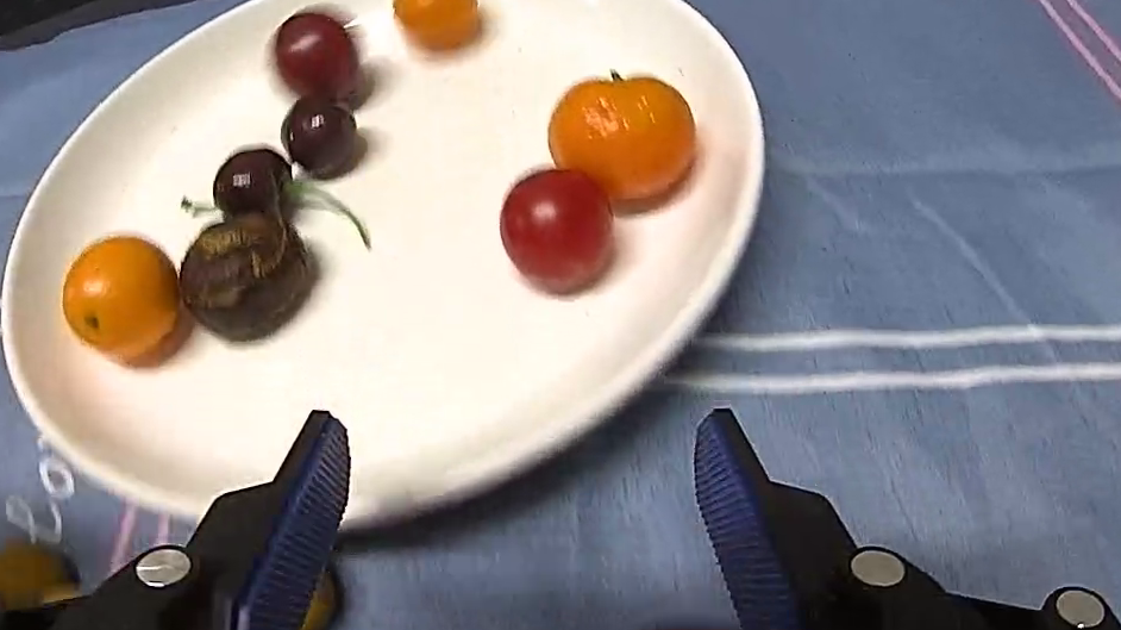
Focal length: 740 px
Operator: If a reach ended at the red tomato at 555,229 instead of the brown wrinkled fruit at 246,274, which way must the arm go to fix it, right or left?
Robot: left
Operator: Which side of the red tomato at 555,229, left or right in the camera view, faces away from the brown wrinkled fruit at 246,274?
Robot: right
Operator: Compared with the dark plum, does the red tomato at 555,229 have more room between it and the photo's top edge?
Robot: yes
